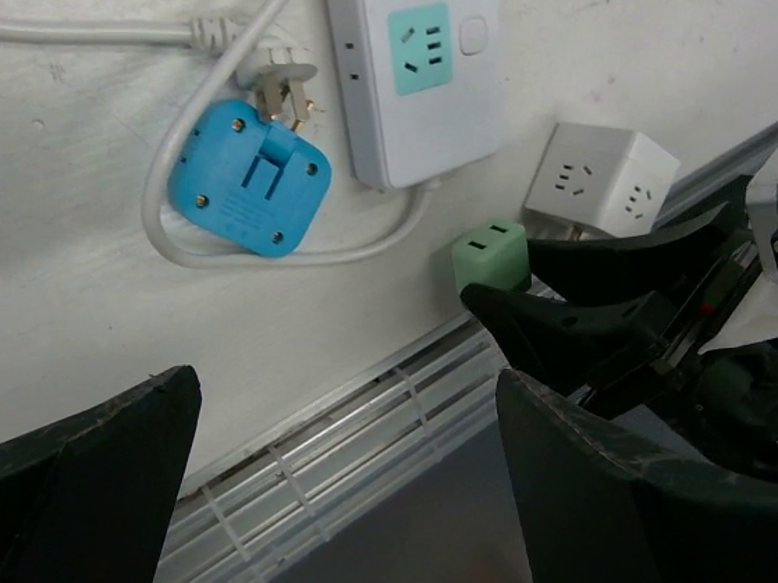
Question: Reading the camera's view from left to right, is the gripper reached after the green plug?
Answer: No.

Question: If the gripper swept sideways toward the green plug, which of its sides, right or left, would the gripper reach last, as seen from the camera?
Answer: Right.

